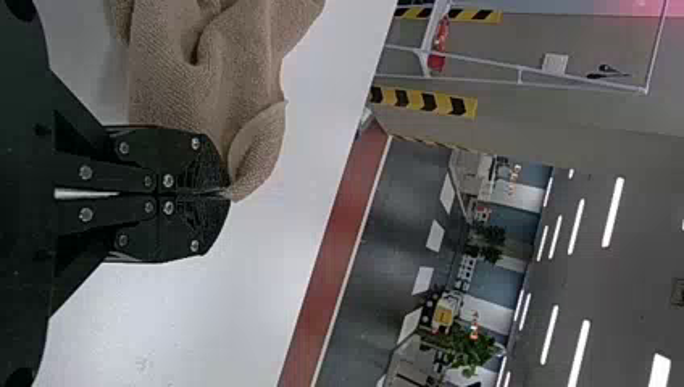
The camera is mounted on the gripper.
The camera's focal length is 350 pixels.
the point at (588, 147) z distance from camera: 2.14 m
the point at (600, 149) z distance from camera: 2.12 m
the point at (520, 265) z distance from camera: 13.68 m
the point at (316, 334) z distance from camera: 2.86 m
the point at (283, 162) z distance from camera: 0.49 m
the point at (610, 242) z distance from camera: 5.24 m
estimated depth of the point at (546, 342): 7.27 m
